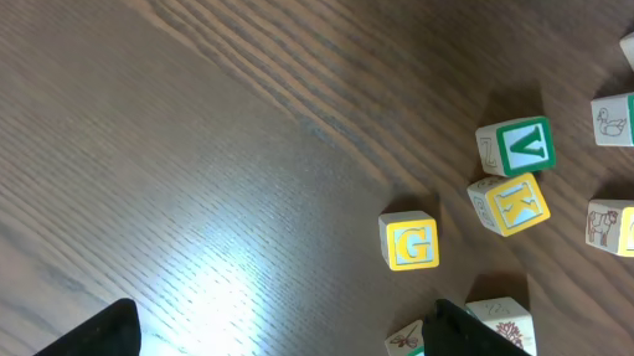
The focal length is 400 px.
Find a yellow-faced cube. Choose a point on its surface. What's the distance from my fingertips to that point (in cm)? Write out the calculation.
Where the fingertips would meet: pixel (274, 323), depth ≈ 9.5 cm
Yellow-faced cube: pixel (408, 230), depth ≈ 24.5 cm
Forward = object depth − fingertip depth = 24.5 − 9.5 = 15.0 cm
Right of the fingertips ≈ 8.0 cm
Down from the fingertips ≈ -0.4 cm
Total distance = √(forward² + right² + down²) = √(15.0² + 8.0² + (-0.4)²) = 17.0 cm
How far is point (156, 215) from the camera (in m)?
0.29
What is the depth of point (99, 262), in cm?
29.6
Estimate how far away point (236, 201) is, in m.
0.28
